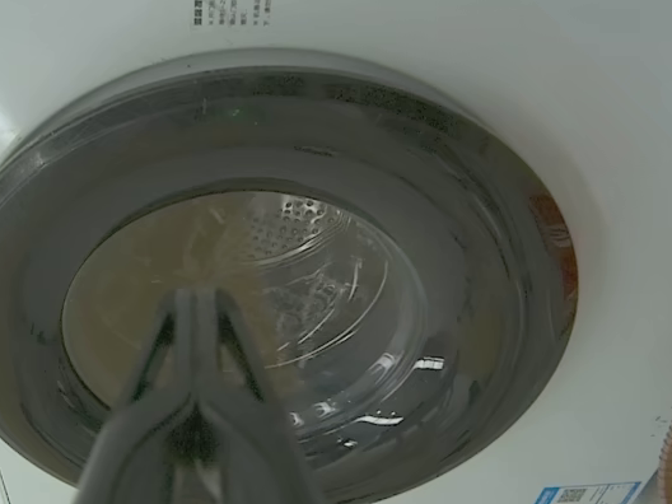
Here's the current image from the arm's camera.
camera-to-door at column 14, row 329 distance - 440 millimetres
sensor-to-point at column 533, row 262 distance - 476 millimetres
measured depth of the point at column 222, row 126 - 364 millimetres
excess range of the point at column 364, row 316 relative to the point at column 127, row 19 - 234 millimetres
line length the door at column 14, row 329 to the point at column 10, row 490 - 269 millimetres
the point at column 323, row 292 distance to camera - 582 millimetres
